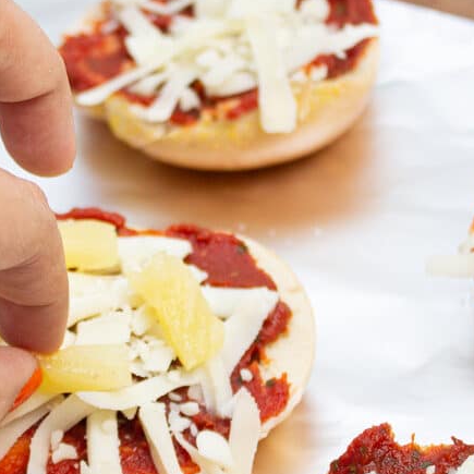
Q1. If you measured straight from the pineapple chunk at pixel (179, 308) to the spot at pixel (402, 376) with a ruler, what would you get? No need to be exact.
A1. My estimate is 5 cm.

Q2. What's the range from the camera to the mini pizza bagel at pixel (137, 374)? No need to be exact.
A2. About 36 cm from the camera.

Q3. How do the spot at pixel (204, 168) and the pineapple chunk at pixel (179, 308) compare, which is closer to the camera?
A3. The pineapple chunk at pixel (179, 308), by the look of it.

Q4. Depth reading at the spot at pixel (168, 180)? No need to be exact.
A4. 44 cm.

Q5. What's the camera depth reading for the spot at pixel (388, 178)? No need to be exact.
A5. Maybe 43 cm.

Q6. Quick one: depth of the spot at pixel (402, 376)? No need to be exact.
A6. About 38 cm.

